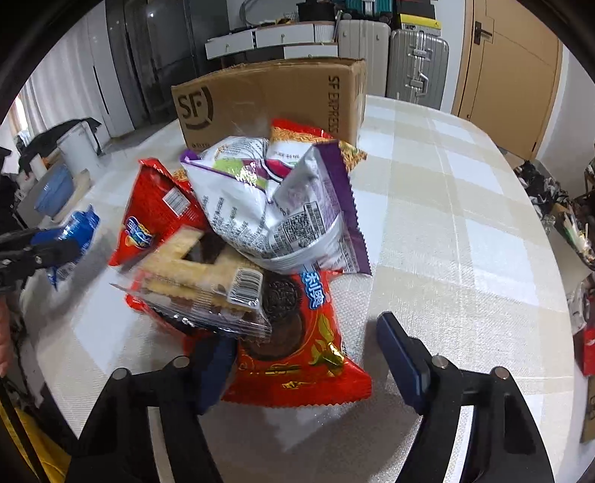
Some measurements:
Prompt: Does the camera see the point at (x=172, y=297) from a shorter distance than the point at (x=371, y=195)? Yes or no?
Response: yes

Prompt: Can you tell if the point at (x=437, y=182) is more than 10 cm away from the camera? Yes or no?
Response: yes

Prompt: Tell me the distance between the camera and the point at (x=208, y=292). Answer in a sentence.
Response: In this image, the depth of the point at (x=208, y=292) is roughly 10.0 cm.

